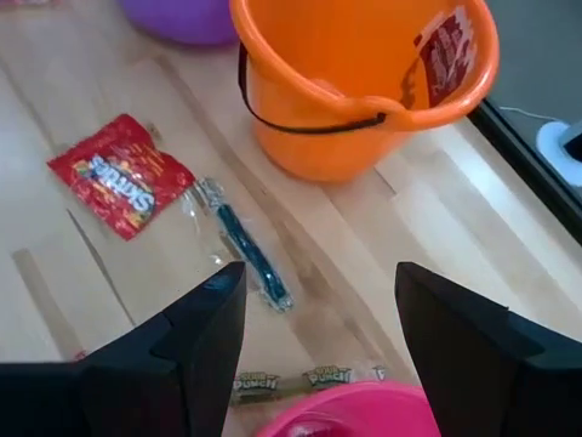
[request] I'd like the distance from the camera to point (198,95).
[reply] 343 millimeters
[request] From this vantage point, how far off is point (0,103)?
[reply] 304 millimeters
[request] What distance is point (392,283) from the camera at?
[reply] 313 millimeters
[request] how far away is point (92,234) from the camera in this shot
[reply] 281 millimeters
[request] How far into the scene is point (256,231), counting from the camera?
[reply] 307 millimeters
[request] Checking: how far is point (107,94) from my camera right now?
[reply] 326 millimeters
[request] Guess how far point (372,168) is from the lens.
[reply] 351 millimeters
